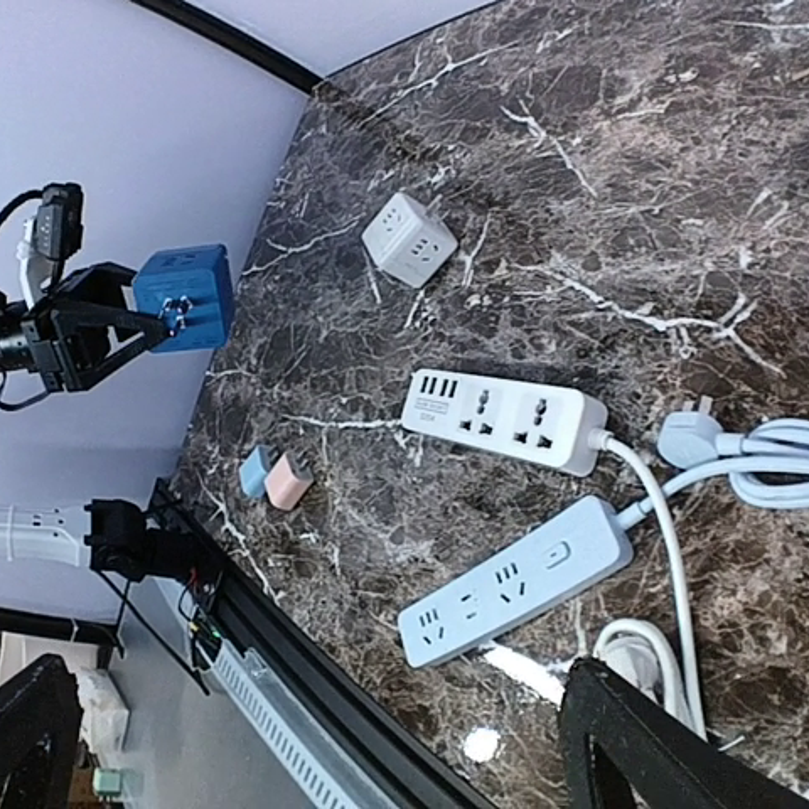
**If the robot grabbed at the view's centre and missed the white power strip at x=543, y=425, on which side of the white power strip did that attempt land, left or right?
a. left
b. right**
a

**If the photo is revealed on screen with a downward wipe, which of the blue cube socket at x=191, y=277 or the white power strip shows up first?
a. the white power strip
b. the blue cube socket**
b

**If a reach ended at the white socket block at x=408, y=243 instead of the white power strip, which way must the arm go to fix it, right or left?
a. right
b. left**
a

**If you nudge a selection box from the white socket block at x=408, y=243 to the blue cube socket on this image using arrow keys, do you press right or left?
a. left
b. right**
a

